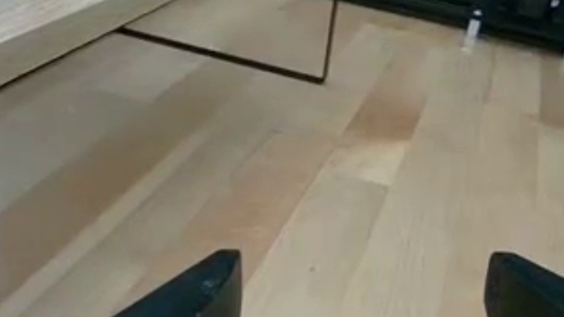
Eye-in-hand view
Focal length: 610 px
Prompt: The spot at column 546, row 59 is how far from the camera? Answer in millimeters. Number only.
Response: 675

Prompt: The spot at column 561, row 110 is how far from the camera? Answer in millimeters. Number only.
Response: 543

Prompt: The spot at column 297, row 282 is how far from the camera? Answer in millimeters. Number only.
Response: 315

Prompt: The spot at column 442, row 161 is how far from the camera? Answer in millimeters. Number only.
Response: 439

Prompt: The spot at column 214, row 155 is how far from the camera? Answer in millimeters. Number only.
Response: 413

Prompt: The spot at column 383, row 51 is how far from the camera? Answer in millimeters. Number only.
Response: 618

